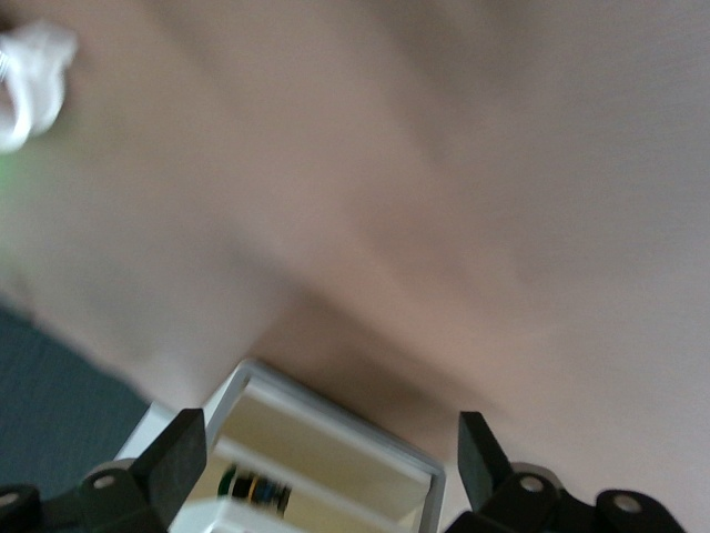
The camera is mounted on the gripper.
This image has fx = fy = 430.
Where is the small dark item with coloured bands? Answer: It is inside the pale, grey-rimmed box-like object.
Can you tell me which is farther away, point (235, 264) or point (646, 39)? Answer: point (235, 264)
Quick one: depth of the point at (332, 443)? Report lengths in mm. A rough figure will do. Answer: 525
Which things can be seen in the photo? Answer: Black gripper fingers, grey-rimmed box-like object, small dark striped item, white curved object, dark blue-grey area
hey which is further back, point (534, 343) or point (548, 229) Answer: point (534, 343)
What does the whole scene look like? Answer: A tilted, slightly blurry view shows a pale, pinkish-beige surface with soft shadows. Near the bottom is an open, box-like object with a grey rim and a pale interior, with two black gripper fingers at the lower edge. A white curved object sits at the upper left, and a dark blue-grey area fills part of the lower left.
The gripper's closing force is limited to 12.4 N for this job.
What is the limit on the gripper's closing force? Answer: 12.4 N
